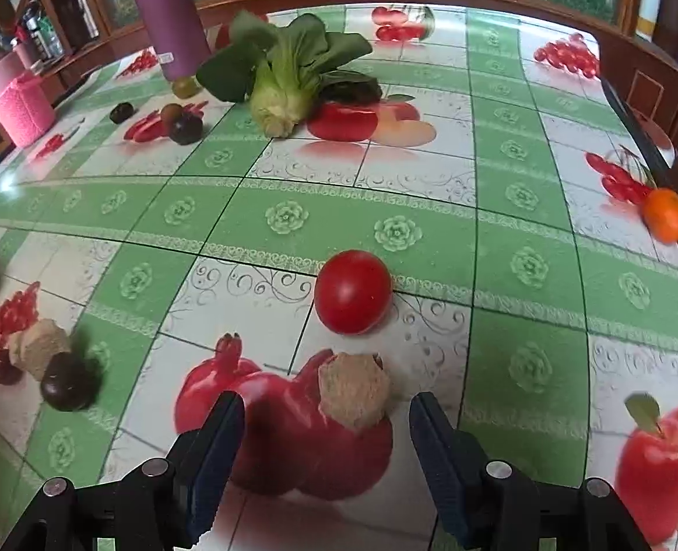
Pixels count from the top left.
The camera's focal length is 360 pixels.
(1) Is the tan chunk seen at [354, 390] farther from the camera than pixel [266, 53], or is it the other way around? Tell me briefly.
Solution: Pixel [266, 53], I'd say.
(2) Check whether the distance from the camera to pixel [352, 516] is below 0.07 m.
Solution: No.
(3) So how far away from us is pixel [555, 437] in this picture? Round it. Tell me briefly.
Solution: Maybe 0.11 m.
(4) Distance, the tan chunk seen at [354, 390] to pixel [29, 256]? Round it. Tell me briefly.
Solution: roughly 0.26 m
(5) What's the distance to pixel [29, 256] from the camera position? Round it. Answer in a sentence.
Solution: It's 0.20 m away.
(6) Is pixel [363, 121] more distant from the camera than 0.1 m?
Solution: Yes.
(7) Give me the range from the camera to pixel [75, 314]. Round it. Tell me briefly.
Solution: Around 0.16 m.
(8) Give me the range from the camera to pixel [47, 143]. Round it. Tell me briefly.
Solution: 0.33 m from the camera.
